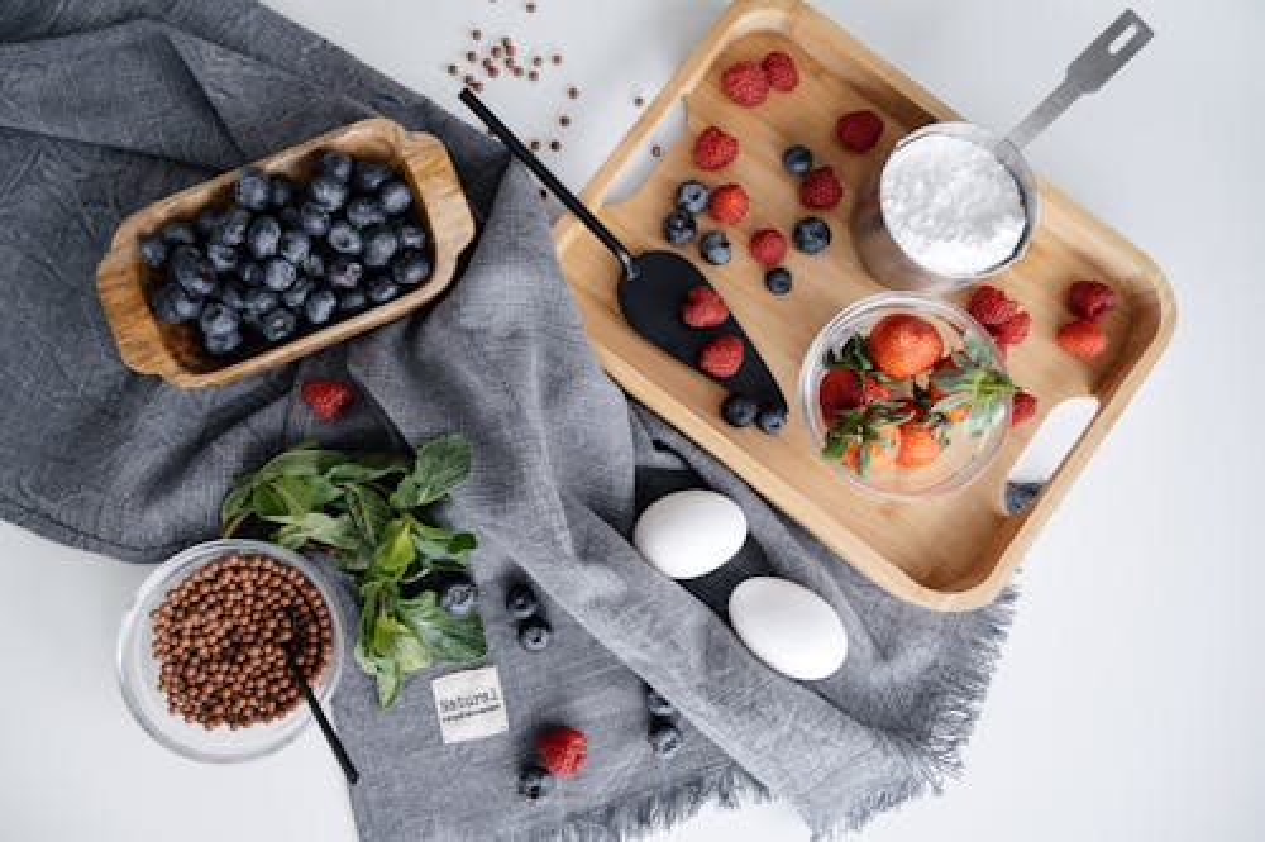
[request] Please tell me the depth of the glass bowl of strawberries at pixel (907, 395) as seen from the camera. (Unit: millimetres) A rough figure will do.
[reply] about 699 millimeters
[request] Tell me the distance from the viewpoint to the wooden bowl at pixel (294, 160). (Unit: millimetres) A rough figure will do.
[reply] about 637 millimeters
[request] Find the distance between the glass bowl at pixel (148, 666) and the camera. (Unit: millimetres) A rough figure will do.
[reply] about 645 millimeters
